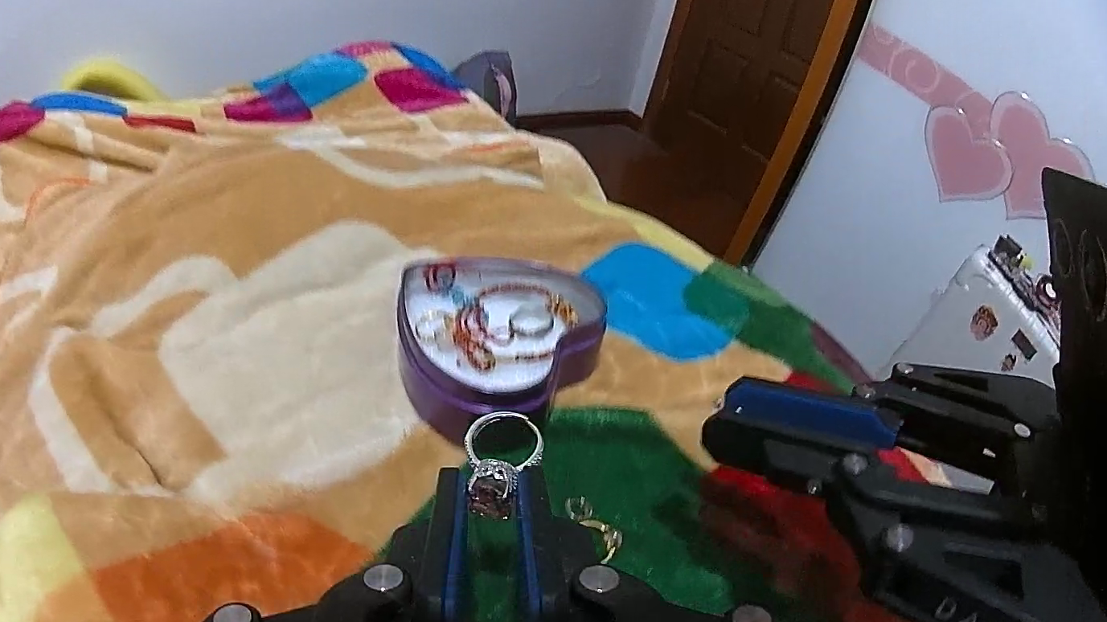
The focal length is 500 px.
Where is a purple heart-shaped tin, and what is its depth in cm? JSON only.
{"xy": [502, 344], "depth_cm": 22.5}
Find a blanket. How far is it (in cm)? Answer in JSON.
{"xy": [172, 324], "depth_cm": 22.6}
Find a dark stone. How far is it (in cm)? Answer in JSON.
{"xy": [492, 496], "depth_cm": 11.8}
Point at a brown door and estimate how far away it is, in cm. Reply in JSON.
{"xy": [759, 2], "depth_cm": 127.7}
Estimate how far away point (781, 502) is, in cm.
19.3
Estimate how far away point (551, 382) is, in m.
0.20
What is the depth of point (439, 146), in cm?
54.6
